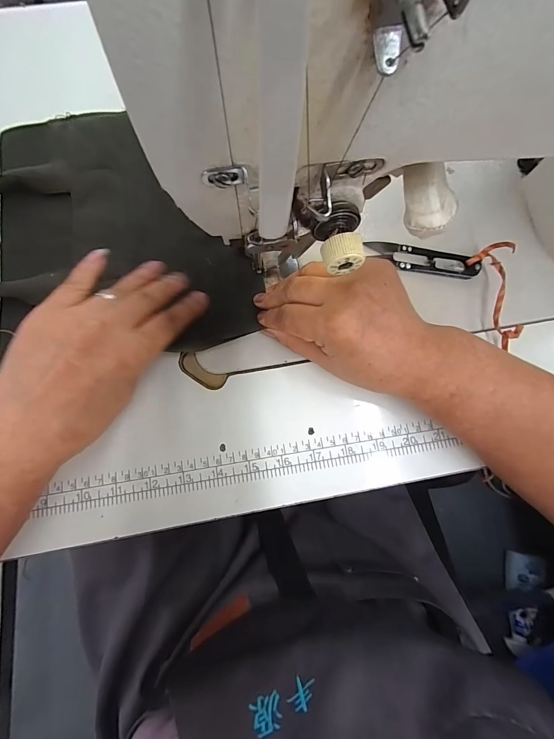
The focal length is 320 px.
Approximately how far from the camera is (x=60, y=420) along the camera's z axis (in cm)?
19.0

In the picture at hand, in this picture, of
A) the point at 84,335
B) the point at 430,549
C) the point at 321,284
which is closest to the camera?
the point at 84,335

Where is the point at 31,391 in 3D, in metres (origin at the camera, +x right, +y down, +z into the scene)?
(-0.141, 0.012, 0.188)

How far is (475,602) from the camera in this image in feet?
3.105

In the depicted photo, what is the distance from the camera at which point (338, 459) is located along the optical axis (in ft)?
0.832

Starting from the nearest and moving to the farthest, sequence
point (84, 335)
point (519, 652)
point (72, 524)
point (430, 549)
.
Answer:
point (84, 335), point (72, 524), point (430, 549), point (519, 652)

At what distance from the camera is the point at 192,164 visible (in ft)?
0.399

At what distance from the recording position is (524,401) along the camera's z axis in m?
0.206

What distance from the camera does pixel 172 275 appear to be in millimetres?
264

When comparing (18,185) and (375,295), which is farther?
(18,185)

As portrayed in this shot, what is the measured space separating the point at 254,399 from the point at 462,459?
0.550 ft

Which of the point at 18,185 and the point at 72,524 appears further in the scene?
the point at 18,185

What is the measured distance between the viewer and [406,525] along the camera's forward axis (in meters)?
0.392

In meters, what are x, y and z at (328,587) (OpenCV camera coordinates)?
(0.052, 0.216, 0.327)

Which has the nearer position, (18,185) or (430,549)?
(18,185)

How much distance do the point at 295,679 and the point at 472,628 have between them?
27.8 cm

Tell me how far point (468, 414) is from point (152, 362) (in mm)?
215

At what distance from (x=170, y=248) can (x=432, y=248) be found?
233 millimetres

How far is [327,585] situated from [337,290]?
292 mm

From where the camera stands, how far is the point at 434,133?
119mm

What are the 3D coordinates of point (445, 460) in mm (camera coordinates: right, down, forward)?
(131, 71, 253)

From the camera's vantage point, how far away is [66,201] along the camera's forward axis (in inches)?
11.11

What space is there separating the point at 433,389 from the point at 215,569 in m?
0.310
